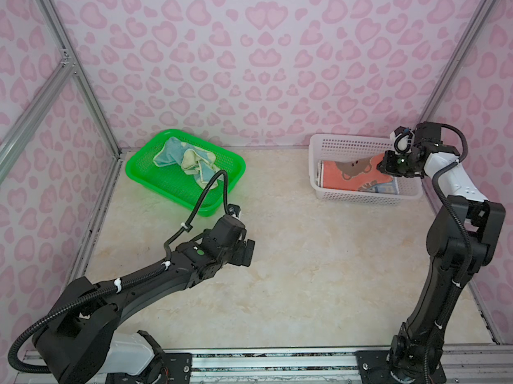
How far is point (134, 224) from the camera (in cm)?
101.9
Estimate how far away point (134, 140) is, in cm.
124.0
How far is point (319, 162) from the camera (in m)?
1.120
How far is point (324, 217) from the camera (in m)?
1.028
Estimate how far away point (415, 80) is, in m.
1.042
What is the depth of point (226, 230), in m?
0.655
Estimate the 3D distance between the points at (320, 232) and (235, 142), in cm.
50.1
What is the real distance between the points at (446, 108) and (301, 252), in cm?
69.6
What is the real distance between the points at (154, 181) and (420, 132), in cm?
87.0
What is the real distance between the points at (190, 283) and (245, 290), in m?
0.332
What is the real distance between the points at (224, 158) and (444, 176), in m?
0.674
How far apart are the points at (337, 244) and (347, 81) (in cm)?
54.7
